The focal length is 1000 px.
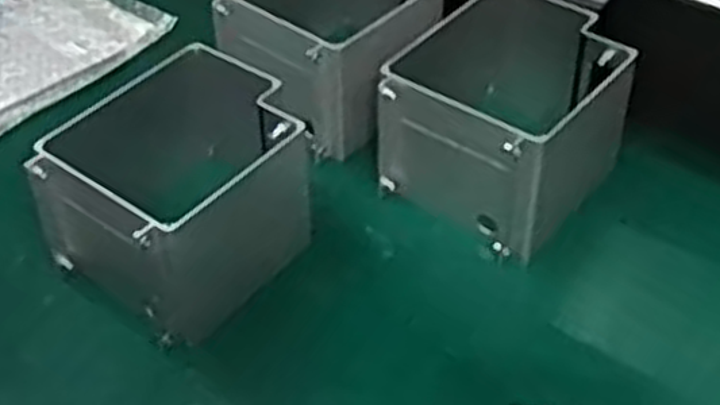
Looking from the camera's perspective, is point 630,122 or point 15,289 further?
point 630,122

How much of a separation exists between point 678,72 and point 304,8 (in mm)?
313

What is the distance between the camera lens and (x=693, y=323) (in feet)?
2.202

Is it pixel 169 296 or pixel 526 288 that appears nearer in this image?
pixel 169 296

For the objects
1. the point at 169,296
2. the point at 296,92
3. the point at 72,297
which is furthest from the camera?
the point at 296,92

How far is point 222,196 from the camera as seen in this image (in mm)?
584

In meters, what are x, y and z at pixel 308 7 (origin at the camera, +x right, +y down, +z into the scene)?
(-0.045, -0.169, 0.856)

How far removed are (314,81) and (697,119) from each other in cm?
27.5

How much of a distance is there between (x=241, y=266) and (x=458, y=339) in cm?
14.8

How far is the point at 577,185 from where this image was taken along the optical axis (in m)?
0.694

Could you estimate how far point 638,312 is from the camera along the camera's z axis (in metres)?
0.676

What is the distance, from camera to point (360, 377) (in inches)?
24.56

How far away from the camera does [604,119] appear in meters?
0.671

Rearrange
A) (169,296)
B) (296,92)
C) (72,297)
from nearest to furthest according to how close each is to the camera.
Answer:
(169,296) < (72,297) < (296,92)

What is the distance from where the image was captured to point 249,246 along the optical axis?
2.051 feet

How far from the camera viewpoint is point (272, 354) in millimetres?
630

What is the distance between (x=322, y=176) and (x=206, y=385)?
0.217 m

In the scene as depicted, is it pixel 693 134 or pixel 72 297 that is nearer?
pixel 72 297

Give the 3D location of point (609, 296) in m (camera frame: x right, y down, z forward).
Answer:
(0.166, 0.062, 0.683)

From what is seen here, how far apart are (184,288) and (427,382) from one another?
6.34 inches

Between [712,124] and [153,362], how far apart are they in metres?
0.423

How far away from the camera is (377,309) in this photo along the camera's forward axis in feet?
2.178

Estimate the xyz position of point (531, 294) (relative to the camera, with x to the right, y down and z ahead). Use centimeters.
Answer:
(11.4, 6.1, 67.8)
